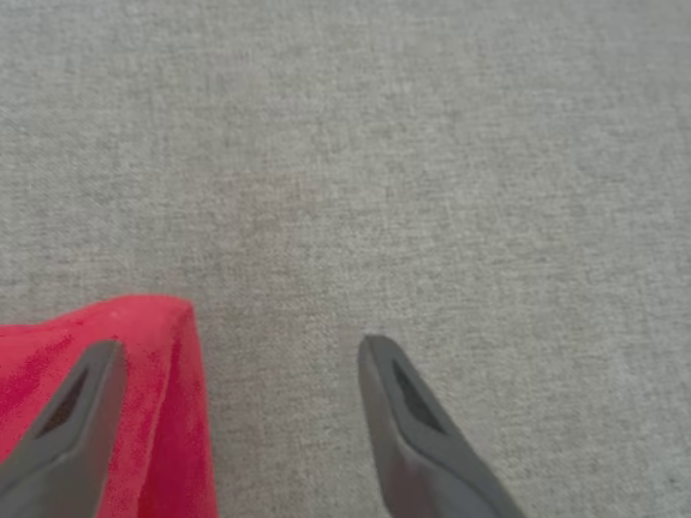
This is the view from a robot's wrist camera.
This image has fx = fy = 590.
The image puts the spot at pixel 209,331 at a depth of 4.9 inches.
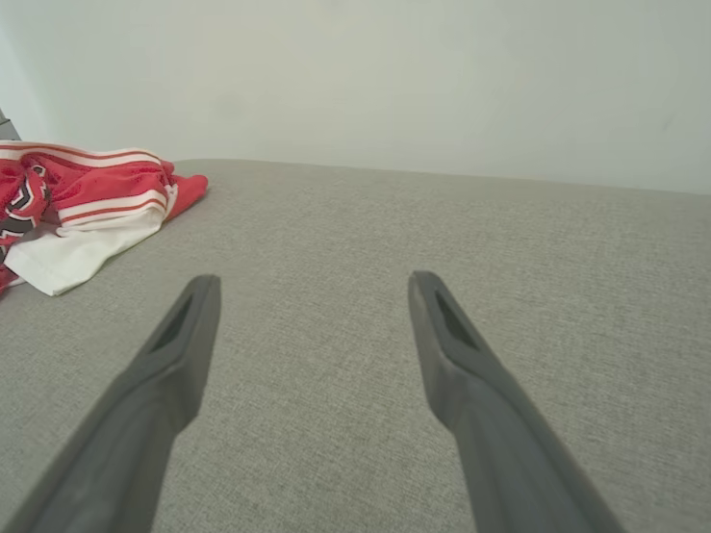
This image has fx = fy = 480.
The image puts the spot at pixel 624,359 at a depth of 8.5 inches.
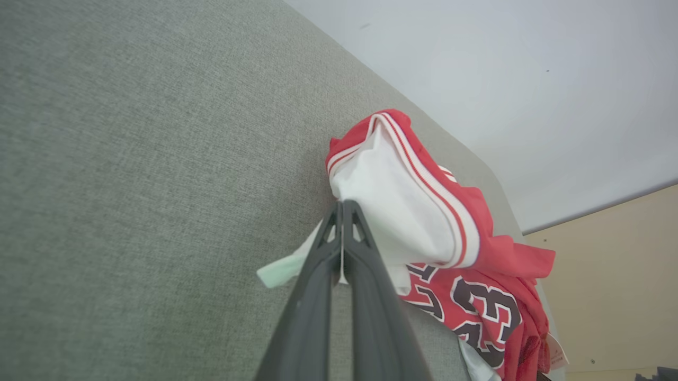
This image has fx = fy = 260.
The image puts the spot at pixel 207,105 at a depth of 6.4 inches.
